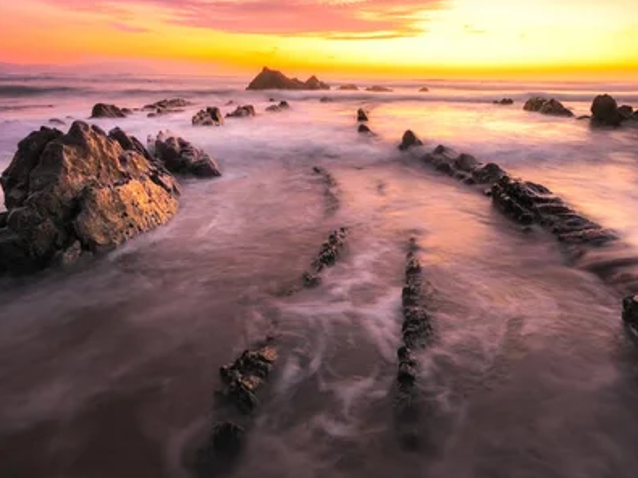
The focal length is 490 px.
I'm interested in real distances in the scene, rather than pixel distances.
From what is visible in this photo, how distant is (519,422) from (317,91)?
78335mm

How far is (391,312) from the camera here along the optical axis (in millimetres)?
5877

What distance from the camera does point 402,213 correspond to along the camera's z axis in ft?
33.5

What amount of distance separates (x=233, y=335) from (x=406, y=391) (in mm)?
2091

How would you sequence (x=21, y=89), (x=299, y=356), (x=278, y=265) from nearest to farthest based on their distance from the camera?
1. (x=299, y=356)
2. (x=278, y=265)
3. (x=21, y=89)

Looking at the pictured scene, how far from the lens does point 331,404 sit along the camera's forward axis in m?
4.27

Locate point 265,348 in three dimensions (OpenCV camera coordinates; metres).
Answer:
(-0.52, 1.10, 5.07)

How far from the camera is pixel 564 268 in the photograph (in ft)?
22.8

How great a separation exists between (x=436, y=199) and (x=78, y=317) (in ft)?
26.0

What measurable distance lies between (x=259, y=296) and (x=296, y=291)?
48 centimetres

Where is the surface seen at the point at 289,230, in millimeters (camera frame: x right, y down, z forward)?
(-508, -163, 9185)

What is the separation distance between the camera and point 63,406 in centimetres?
451

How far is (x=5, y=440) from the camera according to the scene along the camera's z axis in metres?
4.15

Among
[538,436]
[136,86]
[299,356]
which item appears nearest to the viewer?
[538,436]

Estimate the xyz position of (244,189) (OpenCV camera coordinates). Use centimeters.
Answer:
(-187, -127, 1303)

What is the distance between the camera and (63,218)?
772 centimetres

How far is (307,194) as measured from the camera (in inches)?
484

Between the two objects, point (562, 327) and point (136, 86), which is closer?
point (562, 327)

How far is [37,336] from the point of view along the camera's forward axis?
5.67 metres

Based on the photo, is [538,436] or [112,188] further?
[112,188]

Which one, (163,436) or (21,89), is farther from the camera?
(21,89)

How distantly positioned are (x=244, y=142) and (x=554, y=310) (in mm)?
16993

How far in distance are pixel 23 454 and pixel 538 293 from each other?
563 cm
